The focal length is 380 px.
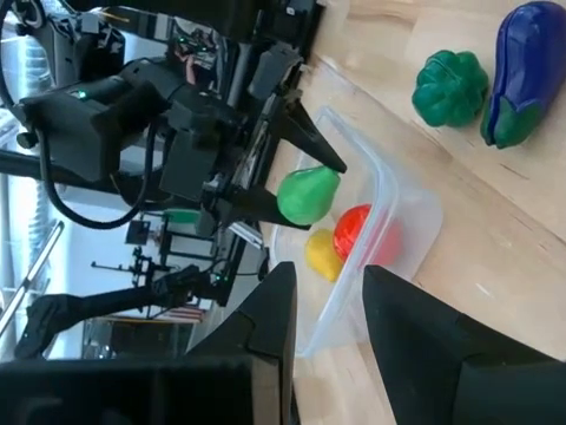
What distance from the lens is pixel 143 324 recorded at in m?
4.166

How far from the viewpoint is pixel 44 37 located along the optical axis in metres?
0.321

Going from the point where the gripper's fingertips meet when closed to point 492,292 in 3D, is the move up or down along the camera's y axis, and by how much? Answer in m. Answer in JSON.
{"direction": "down", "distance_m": 0.028}

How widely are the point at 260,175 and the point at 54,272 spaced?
453.3 cm

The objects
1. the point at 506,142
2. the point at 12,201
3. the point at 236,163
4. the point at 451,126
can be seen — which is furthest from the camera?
the point at 12,201

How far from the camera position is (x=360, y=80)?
0.448 metres

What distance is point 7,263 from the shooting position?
3.919m

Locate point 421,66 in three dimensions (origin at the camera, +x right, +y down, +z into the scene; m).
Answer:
(0.122, -0.128, 0.334)

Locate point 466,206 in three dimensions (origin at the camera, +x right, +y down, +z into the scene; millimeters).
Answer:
(124, -4, 255)

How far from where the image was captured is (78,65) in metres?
0.309

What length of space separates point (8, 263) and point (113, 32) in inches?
178.57

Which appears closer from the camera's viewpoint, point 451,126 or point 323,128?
point 451,126

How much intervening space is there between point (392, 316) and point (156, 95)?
0.957 feet

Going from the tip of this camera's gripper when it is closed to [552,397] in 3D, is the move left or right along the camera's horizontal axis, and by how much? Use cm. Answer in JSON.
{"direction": "right", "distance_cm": 1.8}

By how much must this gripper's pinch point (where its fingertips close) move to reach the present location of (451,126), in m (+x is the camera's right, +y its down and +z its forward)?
(0.104, -0.078, 0.152)

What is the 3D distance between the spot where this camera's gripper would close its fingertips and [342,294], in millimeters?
155

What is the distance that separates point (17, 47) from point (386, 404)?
433.9cm

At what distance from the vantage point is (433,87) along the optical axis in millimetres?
246

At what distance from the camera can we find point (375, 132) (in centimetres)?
39.1

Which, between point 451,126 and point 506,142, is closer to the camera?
point 506,142

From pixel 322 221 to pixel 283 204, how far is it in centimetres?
15.3

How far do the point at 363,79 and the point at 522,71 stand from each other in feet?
0.853

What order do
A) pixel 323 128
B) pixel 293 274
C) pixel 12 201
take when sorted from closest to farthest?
pixel 293 274 < pixel 323 128 < pixel 12 201

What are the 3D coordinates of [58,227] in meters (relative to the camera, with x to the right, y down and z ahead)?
(-2.553, 0.168, 4.341)

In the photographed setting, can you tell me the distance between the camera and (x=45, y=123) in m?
0.272

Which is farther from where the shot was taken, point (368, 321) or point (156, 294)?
point (156, 294)

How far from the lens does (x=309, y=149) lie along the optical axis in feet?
1.050
